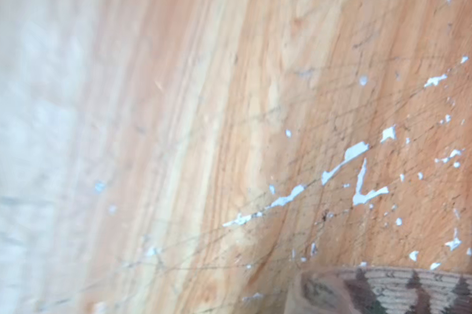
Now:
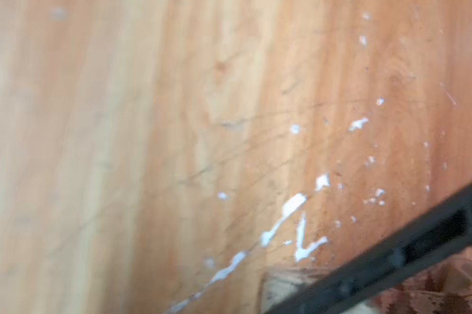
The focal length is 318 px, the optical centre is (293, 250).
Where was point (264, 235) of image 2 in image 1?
[324, 175]
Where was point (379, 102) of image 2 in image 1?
[462, 60]
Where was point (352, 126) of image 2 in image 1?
[427, 82]
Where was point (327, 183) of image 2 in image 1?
[393, 136]
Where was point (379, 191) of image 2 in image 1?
[454, 152]
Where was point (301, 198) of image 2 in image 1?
[363, 147]
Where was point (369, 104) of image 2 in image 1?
[449, 62]
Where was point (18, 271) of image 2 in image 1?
[134, 166]
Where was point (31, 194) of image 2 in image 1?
[147, 112]
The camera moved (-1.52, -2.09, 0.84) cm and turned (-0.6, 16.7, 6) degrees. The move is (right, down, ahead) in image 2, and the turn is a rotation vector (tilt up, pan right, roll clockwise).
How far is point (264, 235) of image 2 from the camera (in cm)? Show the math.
Same point in image 1: (324, 175)
Lens distortion: small, but non-square pixels can throw off triangulation
Estimated depth: about 10.1 cm
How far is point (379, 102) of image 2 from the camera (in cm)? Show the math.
Same point in image 1: (462, 60)
Lens distortion: small, but non-square pixels can throw off triangulation
Estimated depth: about 13.7 cm
